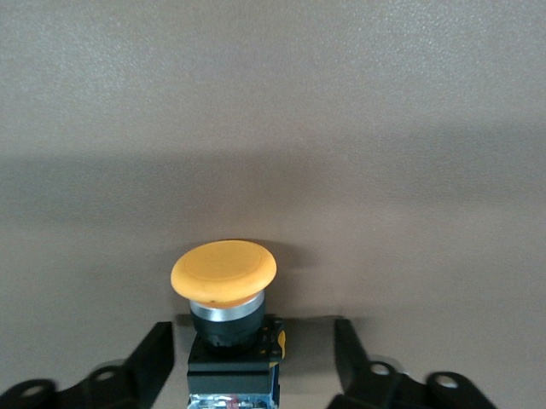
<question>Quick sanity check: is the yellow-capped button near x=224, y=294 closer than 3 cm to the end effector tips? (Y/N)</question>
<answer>N</answer>
